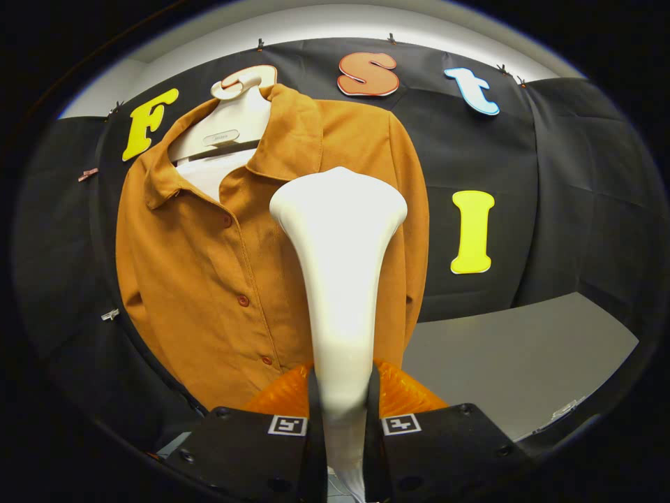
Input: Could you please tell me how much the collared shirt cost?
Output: Sorry, the photo can't show that.
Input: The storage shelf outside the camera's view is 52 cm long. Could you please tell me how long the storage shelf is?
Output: It is 52 cm long.
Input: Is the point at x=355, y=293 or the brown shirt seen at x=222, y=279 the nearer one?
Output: The point at x=355, y=293 is nearer.
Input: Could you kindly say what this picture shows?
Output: It shows a gripper holding a smooth white object in front of a hanging orange-brown shirt and a black backdrop with colourful letters.
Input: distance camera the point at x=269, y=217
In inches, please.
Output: 8.7 inches, roughly.
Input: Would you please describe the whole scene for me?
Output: An orange-brown button-up shirt hangs on a white hanger in front of a black cloth backdrop decorated with colourful cut-out letters. In the foreground, a black gripper with orange fingers holds a smooth white object that widens at the top. A plain grey surface is visible at the lower right, and the wide-angle lens darkens the edges of the view.
